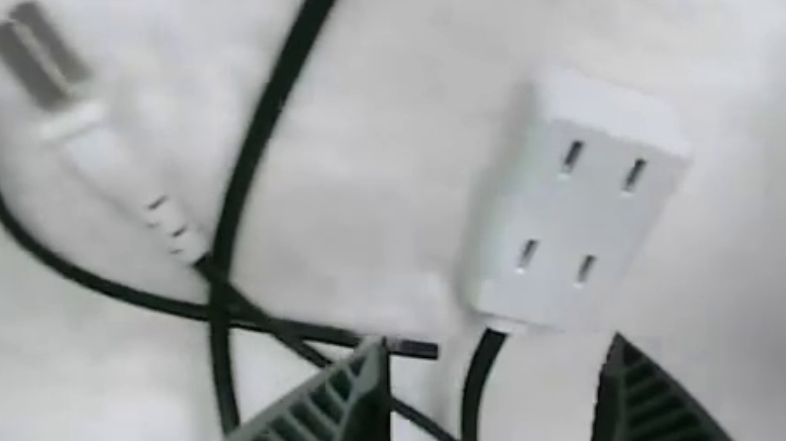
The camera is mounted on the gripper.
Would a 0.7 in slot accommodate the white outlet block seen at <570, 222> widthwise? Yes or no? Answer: no
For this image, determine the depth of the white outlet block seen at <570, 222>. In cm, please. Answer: around 15.4 cm
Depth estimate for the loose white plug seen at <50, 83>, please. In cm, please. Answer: around 13.8 cm
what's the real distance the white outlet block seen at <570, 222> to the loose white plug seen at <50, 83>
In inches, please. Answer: around 3.8 in
